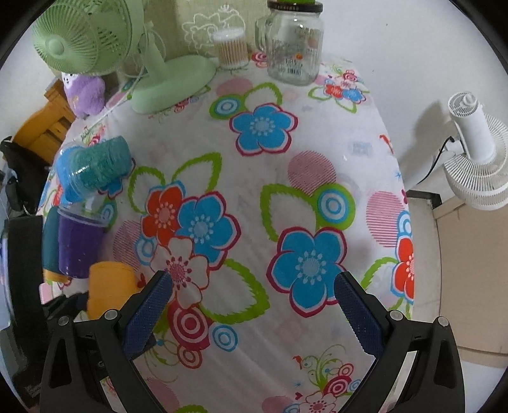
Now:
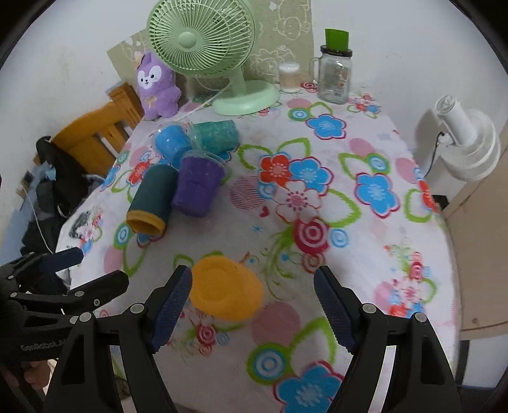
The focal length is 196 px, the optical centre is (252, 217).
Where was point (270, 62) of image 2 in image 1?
[209, 29]
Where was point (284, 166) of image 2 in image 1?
[172, 209]
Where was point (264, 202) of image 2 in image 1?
[140, 268]
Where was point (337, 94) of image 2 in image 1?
[293, 71]
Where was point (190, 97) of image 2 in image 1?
[121, 83]
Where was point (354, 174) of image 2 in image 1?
[278, 230]
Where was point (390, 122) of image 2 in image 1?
[377, 119]
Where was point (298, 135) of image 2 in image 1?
[211, 147]
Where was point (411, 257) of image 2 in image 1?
[335, 371]
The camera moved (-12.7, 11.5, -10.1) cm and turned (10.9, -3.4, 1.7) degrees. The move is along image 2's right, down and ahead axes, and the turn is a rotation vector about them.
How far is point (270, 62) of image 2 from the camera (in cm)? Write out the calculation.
Match in image 1: (209, 29)
Lens distortion: too large to triangulate
Estimated depth ≈ 41.4 cm
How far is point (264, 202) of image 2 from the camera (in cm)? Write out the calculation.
Match in image 1: (140, 268)
Lens distortion: too large to triangulate
Estimated depth ≈ 28.1 cm
